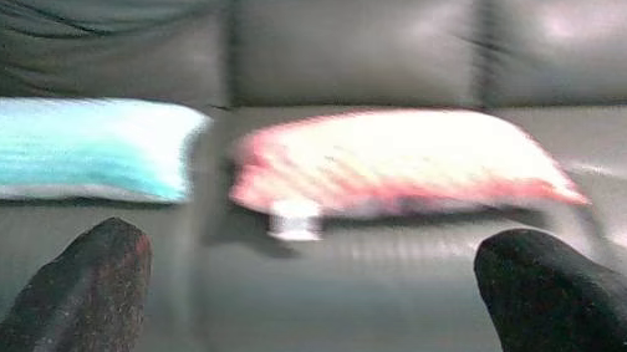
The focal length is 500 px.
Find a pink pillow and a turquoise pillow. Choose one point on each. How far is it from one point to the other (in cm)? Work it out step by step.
Pink pillow: pixel (363, 164), depth ≈ 64.5 cm
Turquoise pillow: pixel (120, 149), depth ≈ 68.3 cm
Difference across the image ≈ 32.9 cm
Depth difference = 68.3 - 64.5 = 3.8 cm
Straight-line distance = √(difference across the image² + depth difference²) = √(32.9² + 3.8²) = 33.1 cm
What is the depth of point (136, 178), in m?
0.672
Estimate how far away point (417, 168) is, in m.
0.635
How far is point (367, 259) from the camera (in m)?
0.634
